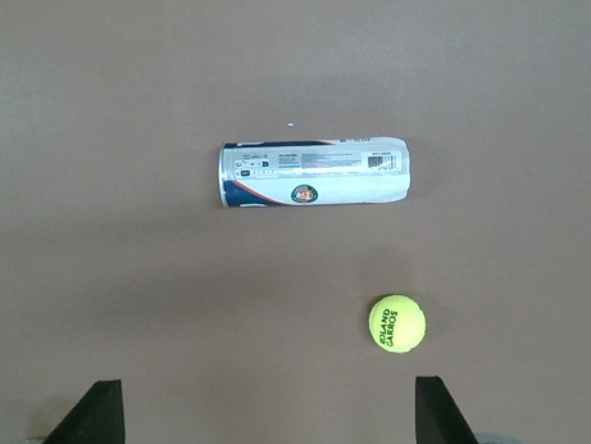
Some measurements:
Could you tell me the width of the can? Reply in plain English.
=> Just about 0.070 meters.
How far does the can extend at its longest? Reply in plain English.
=> Approximately 0.209 meters.
camera to the can distance pls
Reply in plain English.
=> Roughly 0.541 meters from the viewpoint.
